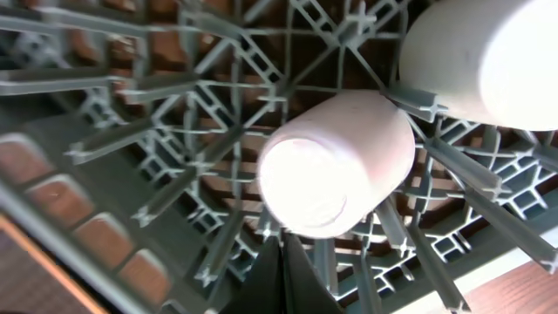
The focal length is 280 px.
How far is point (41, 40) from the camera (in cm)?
22.1
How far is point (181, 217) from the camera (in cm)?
25.6
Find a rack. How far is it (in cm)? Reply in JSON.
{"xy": [131, 131], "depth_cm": 20.2}
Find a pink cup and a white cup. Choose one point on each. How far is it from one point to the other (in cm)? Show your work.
Pink cup: at (339, 161), depth ~ 11.3 cm
White cup: at (488, 52), depth ~ 10.8 cm
Difference in the image plane ~ 7.0 cm
Depth difference = 11.3 - 10.8 = 0.5 cm
Straight-line distance = sqrt(difference in the image plane**2 + depth difference**2) = sqrt(7.0**2 + 0.5**2) = 7.0 cm
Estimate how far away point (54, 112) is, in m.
0.228
